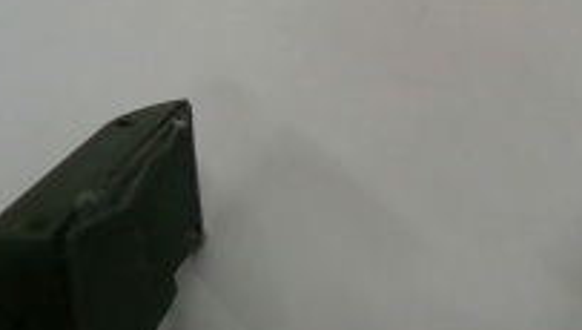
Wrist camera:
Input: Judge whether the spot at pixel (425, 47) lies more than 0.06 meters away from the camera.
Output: Yes
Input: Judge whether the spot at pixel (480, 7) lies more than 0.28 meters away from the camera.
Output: No
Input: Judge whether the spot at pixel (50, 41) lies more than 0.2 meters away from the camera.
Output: No
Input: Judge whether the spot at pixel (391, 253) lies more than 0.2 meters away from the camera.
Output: No
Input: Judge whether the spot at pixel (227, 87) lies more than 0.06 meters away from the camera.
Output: Yes
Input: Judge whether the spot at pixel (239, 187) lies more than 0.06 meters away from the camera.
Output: Yes
